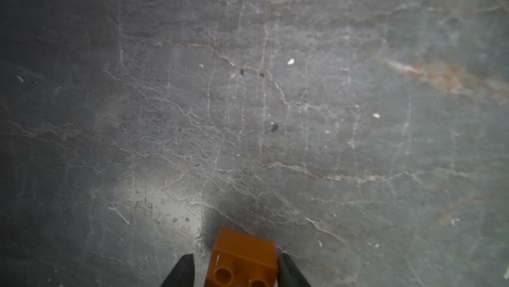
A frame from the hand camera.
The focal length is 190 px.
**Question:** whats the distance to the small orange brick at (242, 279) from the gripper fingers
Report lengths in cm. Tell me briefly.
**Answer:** About 1.0 cm straight-line.

